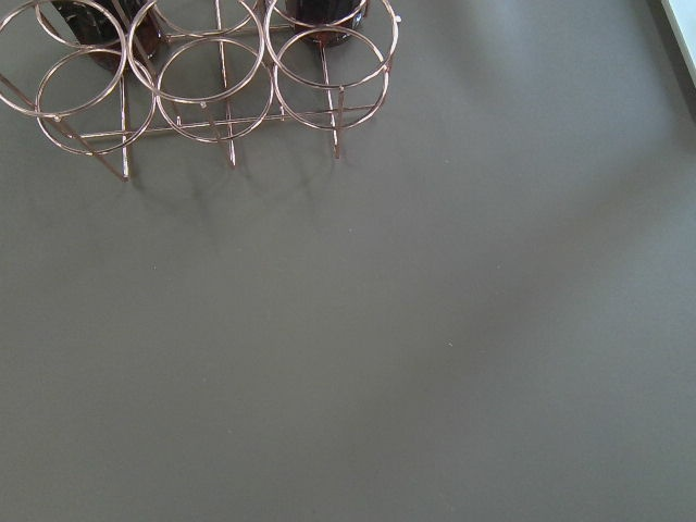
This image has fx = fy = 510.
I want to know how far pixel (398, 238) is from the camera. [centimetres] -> around 42.7 cm
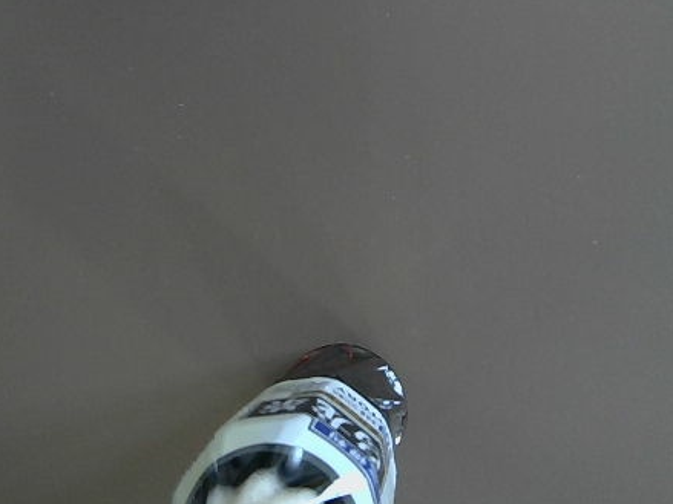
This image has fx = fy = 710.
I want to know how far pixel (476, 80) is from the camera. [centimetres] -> around 36.6 cm
